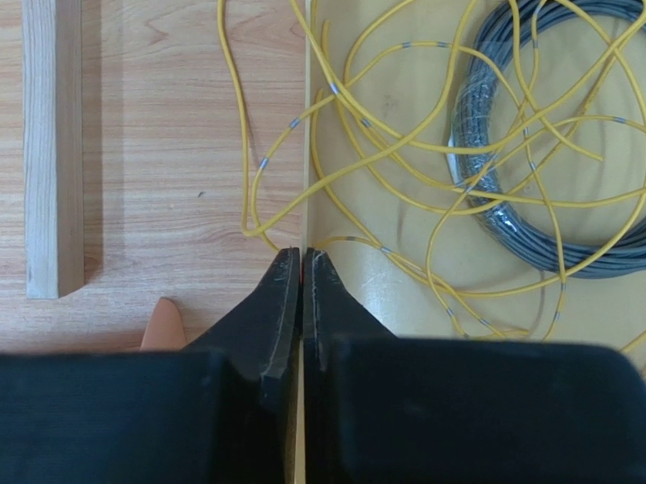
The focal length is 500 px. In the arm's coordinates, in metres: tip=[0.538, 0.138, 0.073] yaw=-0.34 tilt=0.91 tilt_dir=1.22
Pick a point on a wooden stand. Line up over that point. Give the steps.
Wooden stand: at (54, 114)
Where the gripper would land: (297, 252)
Error right in the picture ≈ -0.085 m
Error up in the picture ≈ 0.051 m
Picture right, in the arm's axes = (cos(yaw), sin(yaw)) = (cos(-0.34), sin(-0.34)) = (0.943, -0.333)
Picture up, in the arm's axes = (-sin(yaw), cos(yaw)) = (0.333, 0.943)
Move = error right × picture right + error up × picture up = -0.085 × (0.943, -0.333) + 0.051 × (0.333, 0.943) = (-0.063, 0.076) m
Goal = tip + move = (0.538, 0.138) + (-0.063, 0.076) = (0.475, 0.214) m
Length of the move = √((-0.063)² + 0.076²) = 0.099 m
Lined up before moving (within 0.02 m)? 0.099 ≥ 0.02, so no
